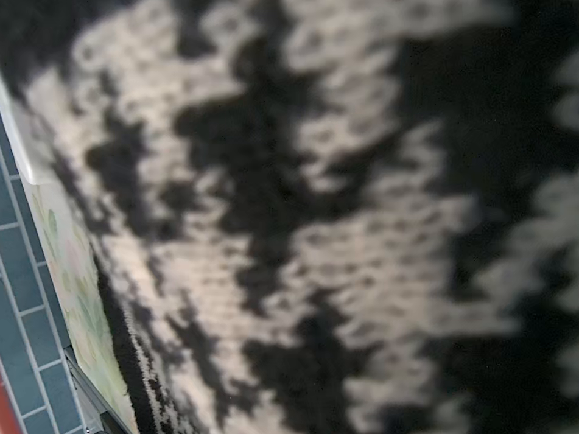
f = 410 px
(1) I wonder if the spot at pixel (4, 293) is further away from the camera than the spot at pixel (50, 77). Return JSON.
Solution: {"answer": true}
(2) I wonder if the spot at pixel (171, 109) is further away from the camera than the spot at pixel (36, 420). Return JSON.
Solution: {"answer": false}
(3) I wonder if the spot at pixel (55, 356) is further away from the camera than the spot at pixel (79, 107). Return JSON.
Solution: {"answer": true}
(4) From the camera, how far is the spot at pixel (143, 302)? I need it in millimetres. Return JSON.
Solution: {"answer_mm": 84}
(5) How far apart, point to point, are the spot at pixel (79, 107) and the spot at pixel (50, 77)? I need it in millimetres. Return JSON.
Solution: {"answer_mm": 8}
